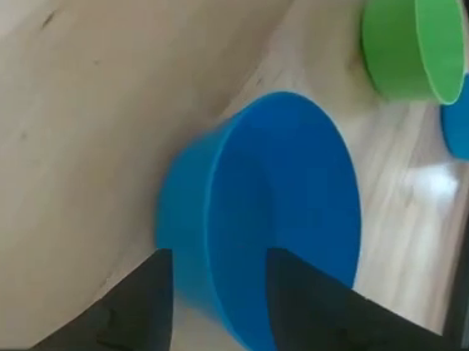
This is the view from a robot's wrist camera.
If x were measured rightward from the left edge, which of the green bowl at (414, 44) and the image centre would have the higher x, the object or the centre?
the object

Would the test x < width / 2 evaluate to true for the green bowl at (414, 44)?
no

